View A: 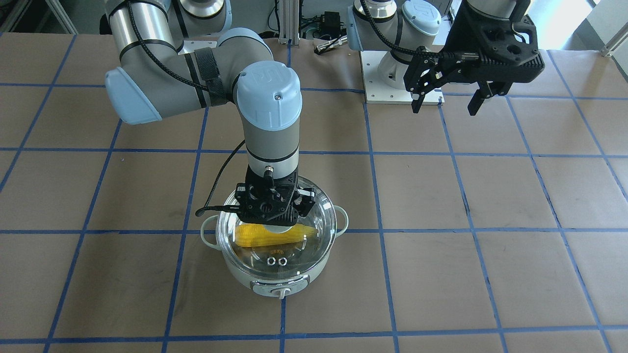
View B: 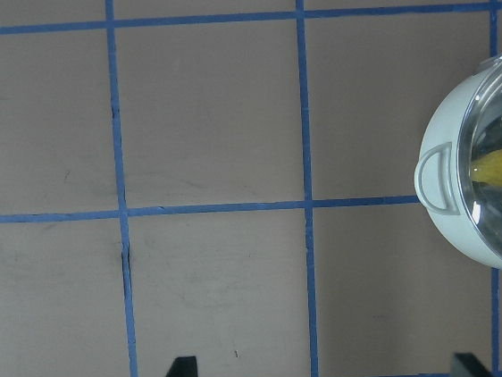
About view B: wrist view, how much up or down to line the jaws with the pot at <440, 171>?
Up by 0.075 m.

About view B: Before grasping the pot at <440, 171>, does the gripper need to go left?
No.

